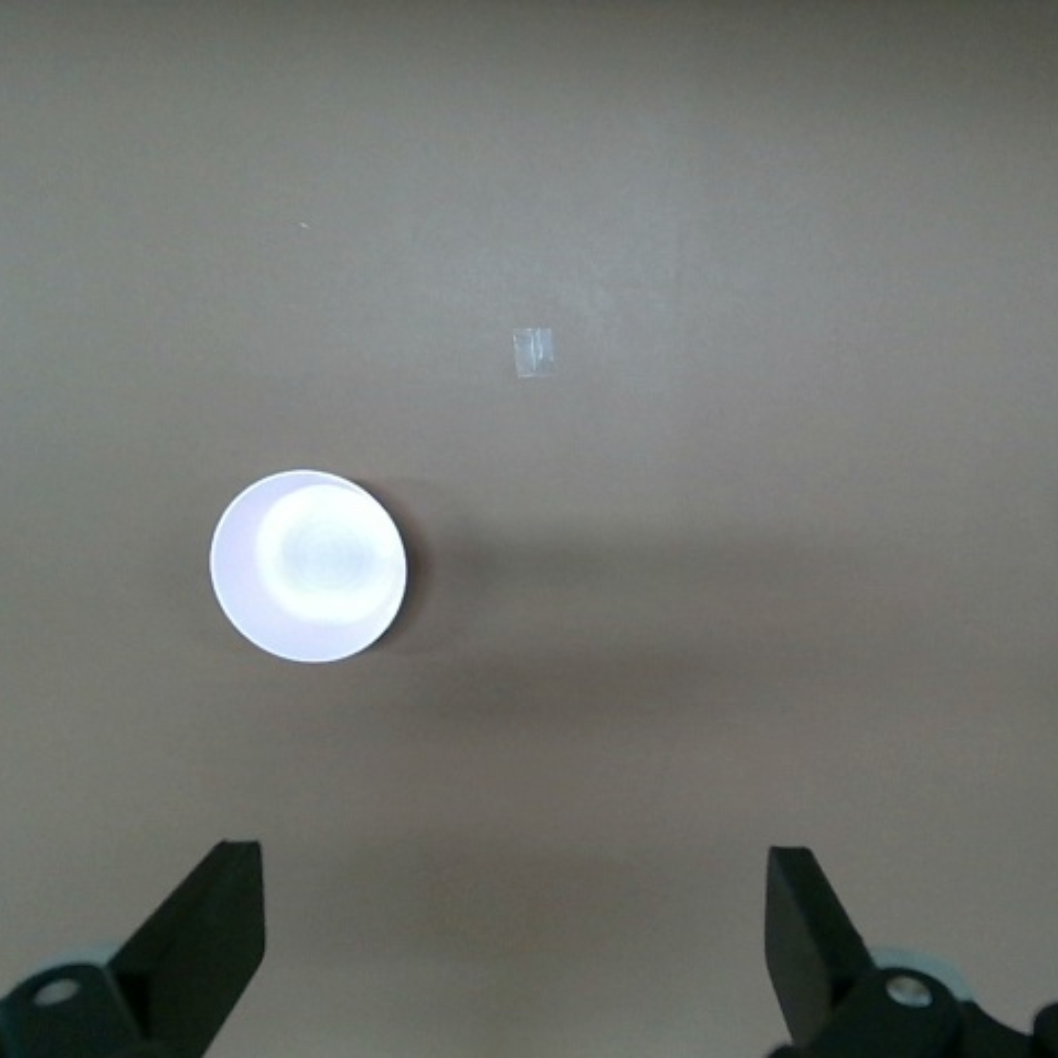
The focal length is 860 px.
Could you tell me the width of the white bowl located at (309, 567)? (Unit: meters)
I'd estimate 0.122 m.
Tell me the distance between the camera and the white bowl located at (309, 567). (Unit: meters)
It's about 0.570 m away.
